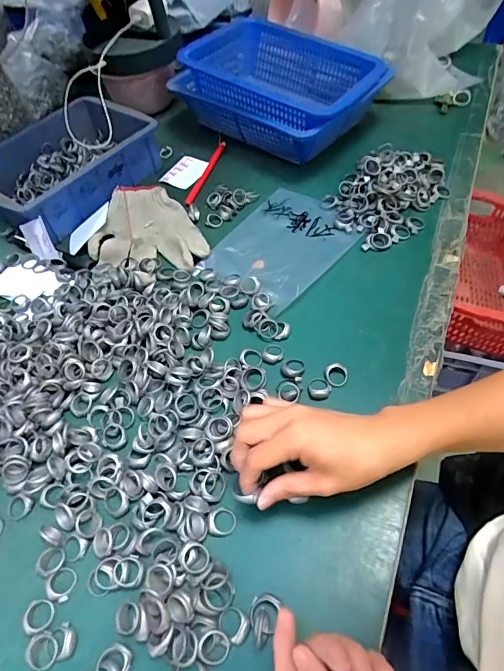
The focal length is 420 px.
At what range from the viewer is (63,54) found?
2.829 ft

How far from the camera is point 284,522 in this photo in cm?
34.3

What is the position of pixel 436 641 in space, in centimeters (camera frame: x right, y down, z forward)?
(16.4, 27.3, 37.6)

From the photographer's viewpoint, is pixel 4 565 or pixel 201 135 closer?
pixel 4 565

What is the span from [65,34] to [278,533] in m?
1.049

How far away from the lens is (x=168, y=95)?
736 mm

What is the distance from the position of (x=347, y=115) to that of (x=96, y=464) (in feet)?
1.825

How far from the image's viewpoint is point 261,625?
29.3cm

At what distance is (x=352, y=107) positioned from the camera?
0.582 m

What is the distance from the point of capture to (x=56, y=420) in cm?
41.0

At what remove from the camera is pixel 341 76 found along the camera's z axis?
69.6 centimetres

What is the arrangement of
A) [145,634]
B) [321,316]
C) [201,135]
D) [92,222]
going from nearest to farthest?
[145,634] < [321,316] < [92,222] < [201,135]

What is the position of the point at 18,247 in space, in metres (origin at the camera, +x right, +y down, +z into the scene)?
(-0.325, -0.123, 0.587)

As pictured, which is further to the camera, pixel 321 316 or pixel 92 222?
pixel 92 222

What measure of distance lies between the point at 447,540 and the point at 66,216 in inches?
24.06

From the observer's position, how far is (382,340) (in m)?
0.436

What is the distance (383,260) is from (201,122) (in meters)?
0.421

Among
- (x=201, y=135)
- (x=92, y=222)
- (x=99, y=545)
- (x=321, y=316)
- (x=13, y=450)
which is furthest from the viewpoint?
(x=201, y=135)

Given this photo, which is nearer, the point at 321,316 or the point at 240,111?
the point at 321,316

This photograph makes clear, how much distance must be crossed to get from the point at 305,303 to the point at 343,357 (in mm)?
80

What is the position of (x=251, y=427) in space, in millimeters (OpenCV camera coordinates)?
(-1, 71, 323)

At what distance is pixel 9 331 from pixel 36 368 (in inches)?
3.12

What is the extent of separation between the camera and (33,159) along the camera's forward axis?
66.6 cm
